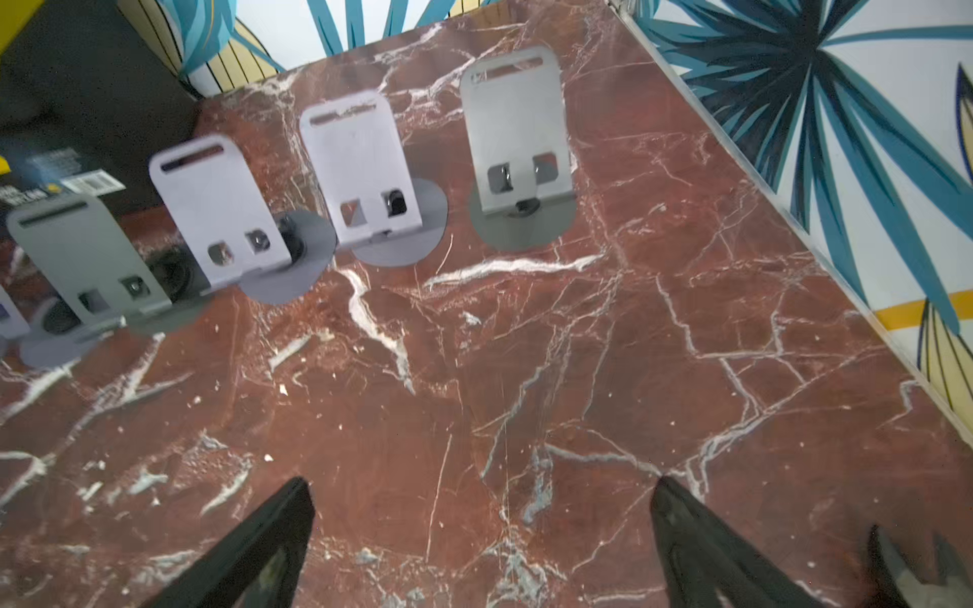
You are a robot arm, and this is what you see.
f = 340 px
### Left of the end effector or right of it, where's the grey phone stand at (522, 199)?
Right

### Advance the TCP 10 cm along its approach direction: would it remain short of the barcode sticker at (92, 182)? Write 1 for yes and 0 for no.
1

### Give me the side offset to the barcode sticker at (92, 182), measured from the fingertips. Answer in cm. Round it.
Left 34 cm

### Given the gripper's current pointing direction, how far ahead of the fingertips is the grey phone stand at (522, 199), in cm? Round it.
16 cm

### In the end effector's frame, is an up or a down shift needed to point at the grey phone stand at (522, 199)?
Up

